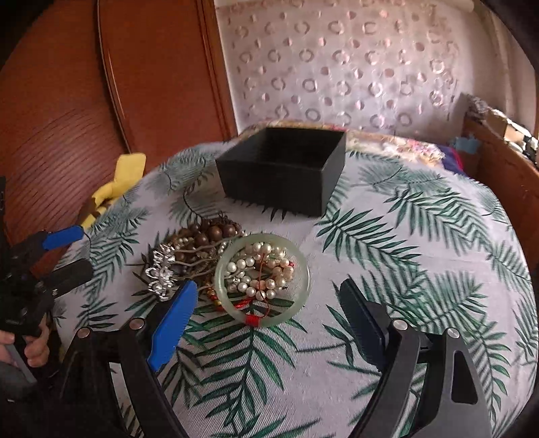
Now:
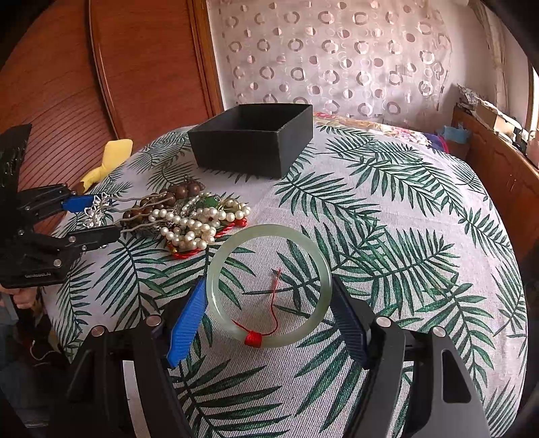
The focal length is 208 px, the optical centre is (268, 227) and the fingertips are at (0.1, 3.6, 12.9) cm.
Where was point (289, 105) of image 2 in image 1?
[320, 131]
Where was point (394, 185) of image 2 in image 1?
[429, 222]
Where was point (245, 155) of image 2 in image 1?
[283, 191]
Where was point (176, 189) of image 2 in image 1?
[209, 229]
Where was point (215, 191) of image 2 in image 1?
[249, 229]
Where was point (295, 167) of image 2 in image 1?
[333, 203]
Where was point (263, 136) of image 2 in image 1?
[306, 174]
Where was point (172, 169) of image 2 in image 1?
[196, 196]
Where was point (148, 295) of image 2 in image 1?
[188, 350]
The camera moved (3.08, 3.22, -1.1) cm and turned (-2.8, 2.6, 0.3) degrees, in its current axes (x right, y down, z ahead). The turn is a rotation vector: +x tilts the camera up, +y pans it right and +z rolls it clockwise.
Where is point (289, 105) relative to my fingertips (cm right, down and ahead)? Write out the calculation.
Same point in image 1: (320, 131)
Lens distortion: too large to triangulate
Depth ~ 27.0 cm
Right of the camera ~ 3.1 cm
Down from the camera ~ -18.1 cm
Offset = (right, down, depth) - fingertips = (3.1, -18.1, 27.0) - (0.1, 3.6, 12.9) = (3.0, -21.7, 14.1) cm
Would closing now pinch that exact spot? no
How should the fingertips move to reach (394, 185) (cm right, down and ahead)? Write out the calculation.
Same point in image 1: (429, 222)
Lens distortion: too large to triangulate
Depth ~ 20.0 cm
Right of the camera ~ 14.3 cm
Down from the camera ~ -4.8 cm
Offset = (right, down, depth) - fingertips = (14.3, -4.8, 20.0) - (0.1, 3.6, 12.9) = (14.2, -8.4, 7.1) cm
Would closing now pinch that exact spot? no
